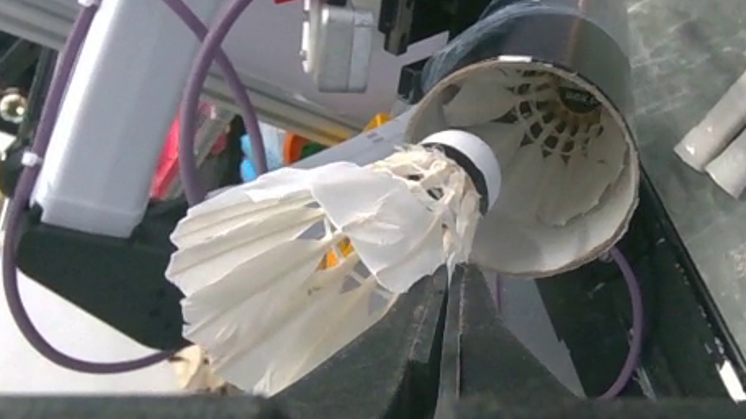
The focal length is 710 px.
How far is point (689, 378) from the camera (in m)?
0.50
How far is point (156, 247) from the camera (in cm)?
41.4
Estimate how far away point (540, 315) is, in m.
0.61
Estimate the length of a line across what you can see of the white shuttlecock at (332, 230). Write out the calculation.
Real size ≈ 8.2 cm
Endpoints: (185, 336), (468, 134)
Size in the image = √((468 − 185)² + (336 − 134)²) = 348 px
